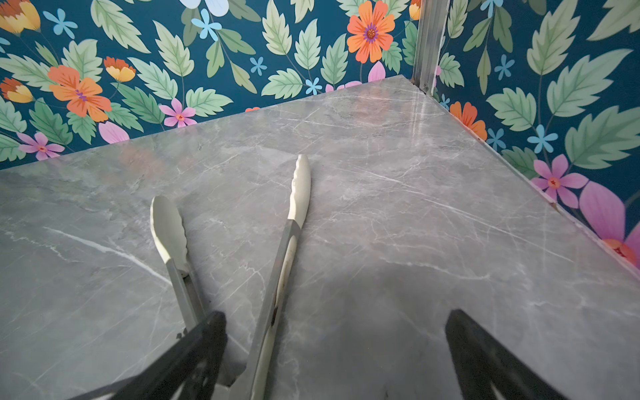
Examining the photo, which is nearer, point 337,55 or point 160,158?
point 160,158

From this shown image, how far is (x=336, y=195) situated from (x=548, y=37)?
0.905 ft

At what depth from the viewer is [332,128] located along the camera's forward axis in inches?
13.36

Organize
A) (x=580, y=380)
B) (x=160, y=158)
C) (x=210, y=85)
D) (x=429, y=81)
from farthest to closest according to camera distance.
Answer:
(x=429, y=81) > (x=210, y=85) > (x=160, y=158) > (x=580, y=380)

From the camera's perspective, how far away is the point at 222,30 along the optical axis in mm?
352

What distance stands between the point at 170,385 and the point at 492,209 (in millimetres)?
249

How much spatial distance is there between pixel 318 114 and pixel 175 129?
260 millimetres

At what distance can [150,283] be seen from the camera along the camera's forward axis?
20.7cm

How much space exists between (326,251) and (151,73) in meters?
0.409

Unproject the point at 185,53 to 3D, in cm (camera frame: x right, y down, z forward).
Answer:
(-24.1, -21.0, 36.0)

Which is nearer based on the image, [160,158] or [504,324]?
[504,324]

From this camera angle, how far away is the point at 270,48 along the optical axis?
380mm

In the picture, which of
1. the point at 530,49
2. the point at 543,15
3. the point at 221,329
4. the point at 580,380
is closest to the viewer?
the point at 221,329

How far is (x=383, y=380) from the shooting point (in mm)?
142

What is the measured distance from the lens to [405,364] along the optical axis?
5.73 inches

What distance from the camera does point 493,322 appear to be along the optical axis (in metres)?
0.155

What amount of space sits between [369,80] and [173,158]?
36.7 cm

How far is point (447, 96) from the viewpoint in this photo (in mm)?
424

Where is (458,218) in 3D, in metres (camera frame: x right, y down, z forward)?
(0.116, 0.023, 0.211)

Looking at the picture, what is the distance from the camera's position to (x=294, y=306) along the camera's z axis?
0.178 meters

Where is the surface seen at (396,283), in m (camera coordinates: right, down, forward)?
(0.049, 0.067, 0.180)

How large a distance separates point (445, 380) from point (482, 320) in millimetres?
46

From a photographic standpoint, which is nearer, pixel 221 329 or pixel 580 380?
pixel 221 329
